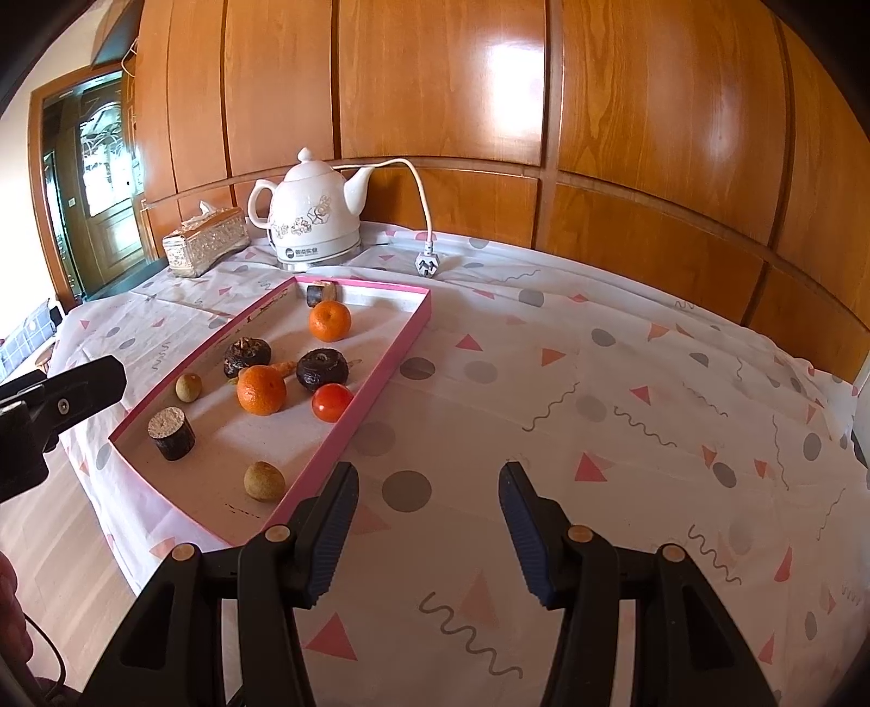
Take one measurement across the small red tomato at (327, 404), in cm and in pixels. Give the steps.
Actual size ≈ 2.9 cm
Opposite edges: (318, 418), (341, 385)
Size in the image = sqrt((341 - 318)^2 + (418 - 385)^2) = 40 px
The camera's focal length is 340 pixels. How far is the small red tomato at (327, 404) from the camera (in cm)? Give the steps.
Distance = focal length * actual size / size in the image = 340 * 2.9 / 40 = 24.6 cm
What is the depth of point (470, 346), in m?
0.320
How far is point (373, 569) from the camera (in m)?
0.160
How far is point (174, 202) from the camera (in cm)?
78.7
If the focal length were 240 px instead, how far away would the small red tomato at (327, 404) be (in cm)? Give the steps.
Distance = focal length * actual size / size in the image = 240 * 2.9 / 40 = 17.4 cm
